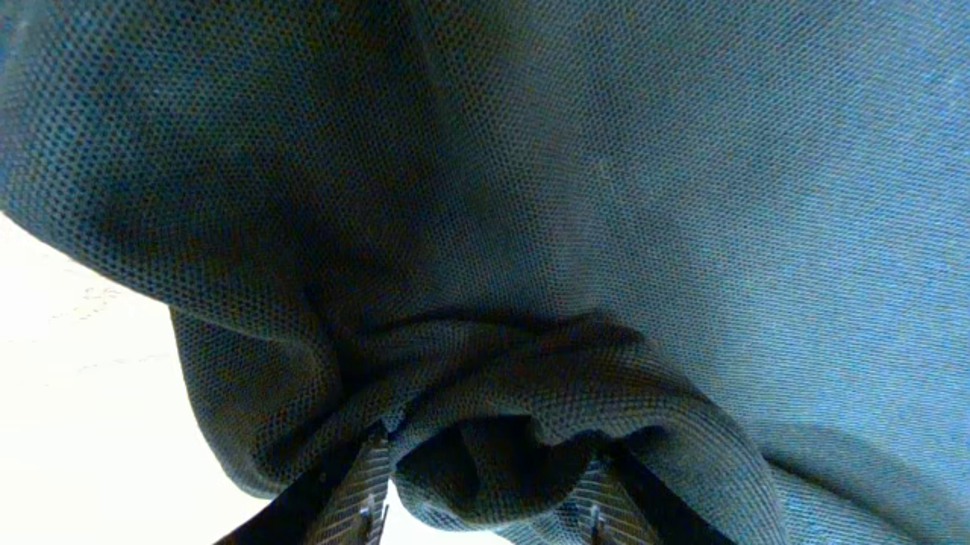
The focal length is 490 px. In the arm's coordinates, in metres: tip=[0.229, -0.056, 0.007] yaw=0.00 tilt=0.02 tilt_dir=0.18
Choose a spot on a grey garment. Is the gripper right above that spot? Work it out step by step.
Grey garment: pixel (391, 180)
Where the gripper would land: (482, 448)
Gap right in the picture: about -0.016 m
Gap up in the picture: about 0.049 m
Picture right, in the arm's axes = (cos(yaw), sin(yaw)) = (cos(0.00), sin(0.00)) = (1.000, 0.000)
Picture up, in the arm's axes = (-sin(yaw), cos(yaw)) = (0.000, 1.000)
Move = gap right * picture right + gap up * picture up = -0.016 * (1.000, 0.000) + 0.049 * (0.000, 1.000) = (-0.016, 0.049) m
Target = tip + move = (0.229, -0.056) + (-0.016, 0.049) = (0.213, -0.007) m
Distance to move = sqrt((-0.016)^2 + 0.049^2) = 0.052 m
Lined up (within 0.02 m)? 0.052 >= 0.02, so no
